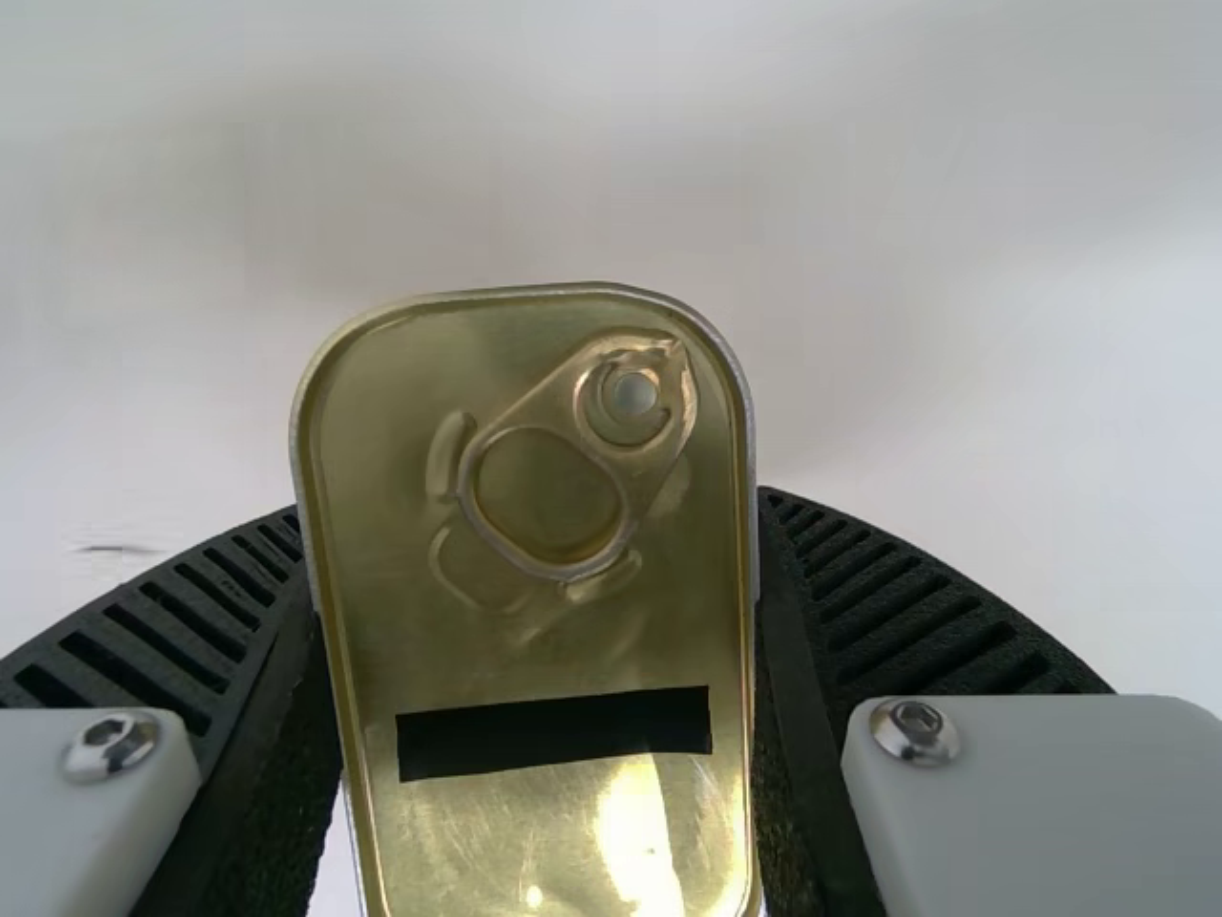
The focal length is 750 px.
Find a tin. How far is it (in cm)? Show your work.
Location: (526, 640)
Opposite edges: (320, 609), (757, 598)
Size in the image = √((757 - 320)² + (609 - 598)²) = 437 px
Real size ≈ 5.3 cm
Distance from the camera = focal length · real size / size in the image = 750 · 5.3 / 437 = 9.1 cm
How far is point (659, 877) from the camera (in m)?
0.10
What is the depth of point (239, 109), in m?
0.23
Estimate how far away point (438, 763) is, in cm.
9.4
